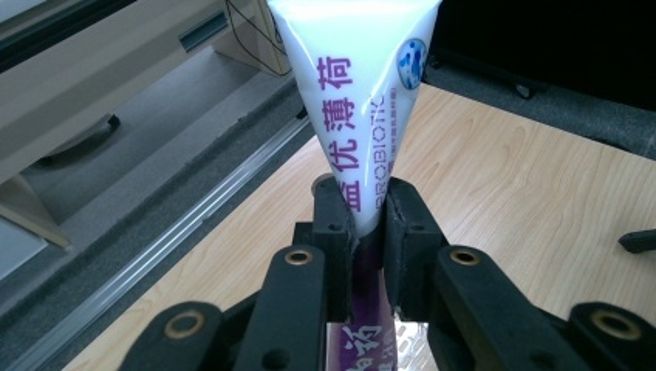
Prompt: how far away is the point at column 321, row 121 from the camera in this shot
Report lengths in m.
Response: 0.081

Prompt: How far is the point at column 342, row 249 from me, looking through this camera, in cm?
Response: 7.7

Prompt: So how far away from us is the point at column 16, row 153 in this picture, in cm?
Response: 104.4

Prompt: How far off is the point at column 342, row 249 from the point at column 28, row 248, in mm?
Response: 1536

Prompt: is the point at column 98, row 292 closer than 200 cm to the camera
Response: Yes.

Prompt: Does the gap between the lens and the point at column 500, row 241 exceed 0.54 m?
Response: No.

